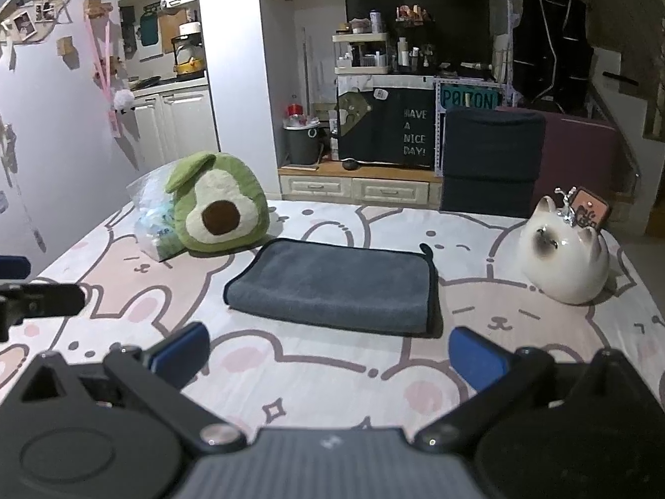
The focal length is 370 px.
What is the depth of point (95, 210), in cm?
110.1
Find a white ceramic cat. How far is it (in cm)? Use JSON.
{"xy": [564, 257], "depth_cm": 45.8}
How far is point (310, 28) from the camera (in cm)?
227.5
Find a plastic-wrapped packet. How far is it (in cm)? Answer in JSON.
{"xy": [157, 240], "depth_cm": 63.0}
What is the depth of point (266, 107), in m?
2.215
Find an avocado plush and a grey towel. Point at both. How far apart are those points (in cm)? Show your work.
Avocado plush: pixel (221, 202), depth: about 63.6 cm
Grey towel: pixel (340, 287), depth: about 54.1 cm
Offset in the image plane: about 24.9 cm
Depth offset = 63.6 - 54.1 = 9.5 cm
Straight-line distance = sqrt(offset in the image plane^2 + depth offset^2) = sqrt(24.9^2 + 9.5^2) = 26.7 cm
